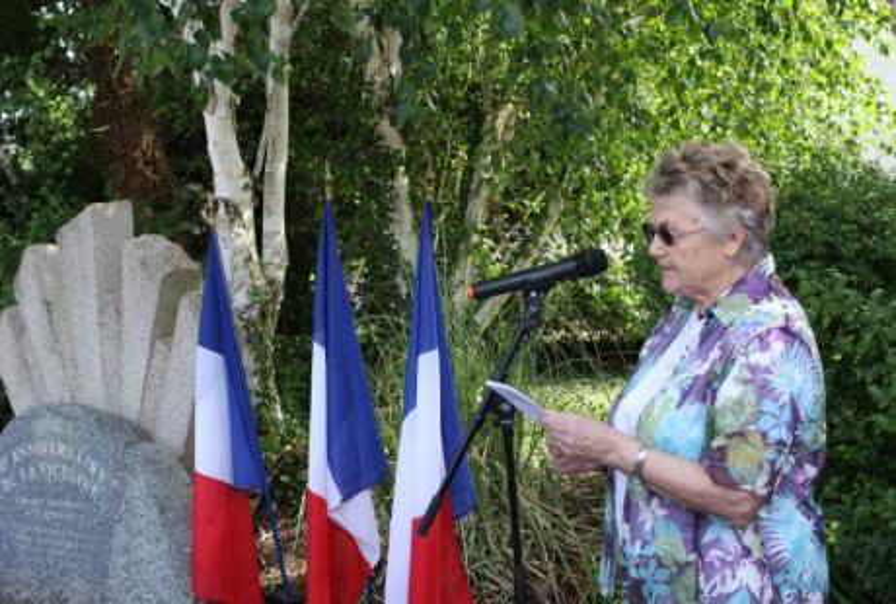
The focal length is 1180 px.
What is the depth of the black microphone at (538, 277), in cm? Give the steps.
Opposite edges: (470, 297), (607, 257)
Real span across the view ≈ 33.2 cm
Span in pixels = √((607 − 470)² + (297 − 257)²) = 143 px
Distance = focal length × real span ÷ span in pixels = 1180 × 33.2 ÷ 143 = 274.0 cm
